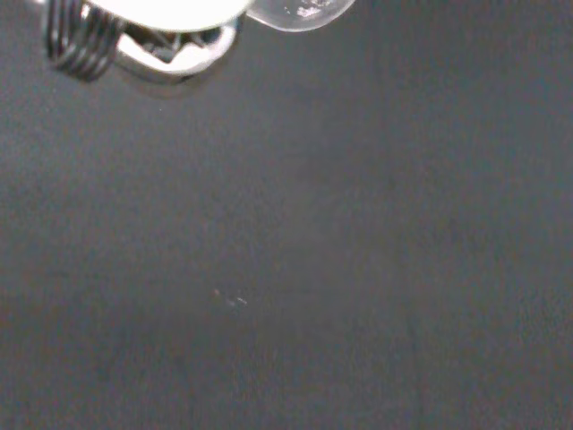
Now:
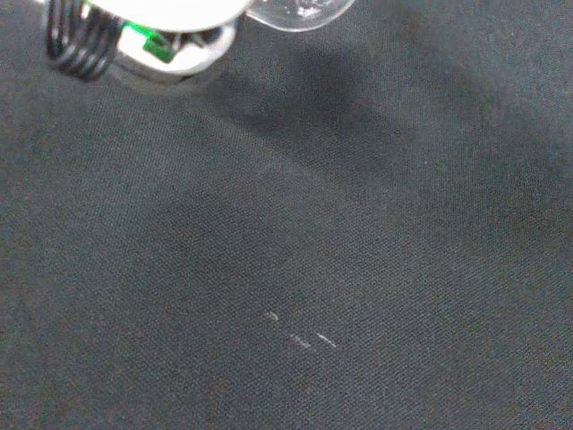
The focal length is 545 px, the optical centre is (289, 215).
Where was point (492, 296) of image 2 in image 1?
[328, 274]
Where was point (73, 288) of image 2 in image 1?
[124, 286]
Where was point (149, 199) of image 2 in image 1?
[154, 242]
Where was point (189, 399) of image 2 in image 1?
[182, 330]
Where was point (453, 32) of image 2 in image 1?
[307, 141]
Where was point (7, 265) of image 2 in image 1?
[93, 278]
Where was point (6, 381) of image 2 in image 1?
[99, 327]
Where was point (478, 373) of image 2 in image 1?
[320, 309]
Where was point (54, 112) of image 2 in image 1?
[104, 205]
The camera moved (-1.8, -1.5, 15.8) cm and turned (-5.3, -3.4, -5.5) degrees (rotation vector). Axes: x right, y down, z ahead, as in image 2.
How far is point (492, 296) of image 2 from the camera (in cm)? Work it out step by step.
Same point in image 1: (328, 274)
Lens distortion: small
With the camera's turn undone = (328, 274) rotated by (5.3, 3.4, 5.5) degrees = (357, 229)
Parallax in x = 357 - 492 = -135 px
Pixels from centre = 357 - 289 = 68 px
Depth = (focal length * move right - pixels from centre * move ahead) / parallax = (545 * (-1.8) - 68 * 15.8) / (-135) = (-981 - 1074.4) / (-135) = -2055.4 / (-135) = 15.2 cm
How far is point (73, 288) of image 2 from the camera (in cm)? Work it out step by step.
Same point in image 1: (124, 286)
Lens distortion: small
With the camera's turn undone = (124, 286) rotated by (5.3, 3.4, 5.5) degrees = (156, 220)
Parallax in x = 156 - 73 = 83 px
Pixels from centre = 156 - 289 = -133 px
Depth = (focal length * move right - pixels from centre * move ahead) / parallax = (545 * (-1.8) - (-133) * 15.8) / 83 = (-981 - (-2101.4)) / 83 = 1120.4 / 83 = 13.5 cm
